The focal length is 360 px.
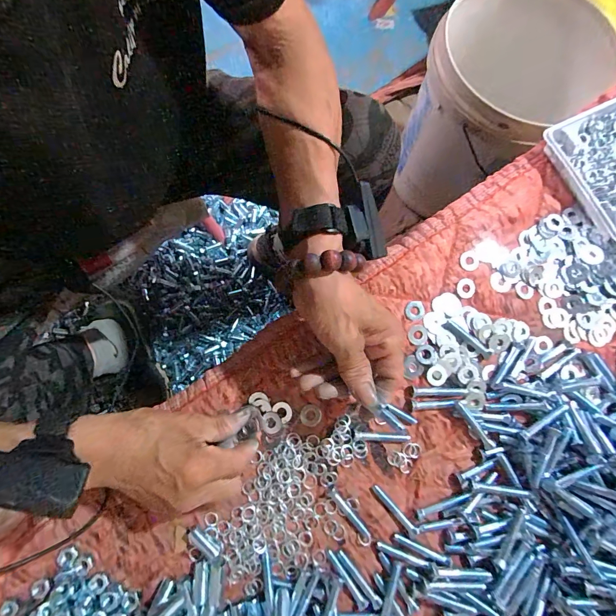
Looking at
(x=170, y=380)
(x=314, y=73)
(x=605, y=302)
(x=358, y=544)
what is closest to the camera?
(x=314, y=73)

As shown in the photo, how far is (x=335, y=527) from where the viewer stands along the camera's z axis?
35.2 centimetres

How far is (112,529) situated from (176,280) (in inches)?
19.84

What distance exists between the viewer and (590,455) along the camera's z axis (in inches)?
13.17

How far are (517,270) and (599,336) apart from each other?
0.357 feet

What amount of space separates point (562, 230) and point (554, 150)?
0.303 feet

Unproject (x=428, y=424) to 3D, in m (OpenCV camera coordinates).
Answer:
(0.123, 0.119, 0.370)

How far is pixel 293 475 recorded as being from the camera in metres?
0.359

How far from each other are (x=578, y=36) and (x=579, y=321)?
58.3 centimetres

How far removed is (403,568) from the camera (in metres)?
0.339

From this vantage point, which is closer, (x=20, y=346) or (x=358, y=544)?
(x=358, y=544)

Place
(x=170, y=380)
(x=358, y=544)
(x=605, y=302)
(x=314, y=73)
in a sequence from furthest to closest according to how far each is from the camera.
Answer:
(x=170, y=380), (x=605, y=302), (x=358, y=544), (x=314, y=73)

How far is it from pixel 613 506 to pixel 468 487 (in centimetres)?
12.2

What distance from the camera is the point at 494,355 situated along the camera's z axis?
0.382 metres

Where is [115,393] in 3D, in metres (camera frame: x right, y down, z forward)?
(-0.325, 0.144, 0.605)

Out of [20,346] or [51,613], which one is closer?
[51,613]

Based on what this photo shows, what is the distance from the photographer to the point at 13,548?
1.121 feet

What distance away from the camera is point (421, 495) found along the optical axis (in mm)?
360

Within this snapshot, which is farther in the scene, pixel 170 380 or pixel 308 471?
pixel 170 380

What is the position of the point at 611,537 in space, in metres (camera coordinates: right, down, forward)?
(0.269, 0.203, 0.321)

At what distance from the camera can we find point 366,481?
0.358 meters

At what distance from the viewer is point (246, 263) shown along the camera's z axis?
0.812 metres

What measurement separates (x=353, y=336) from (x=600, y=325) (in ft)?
0.984
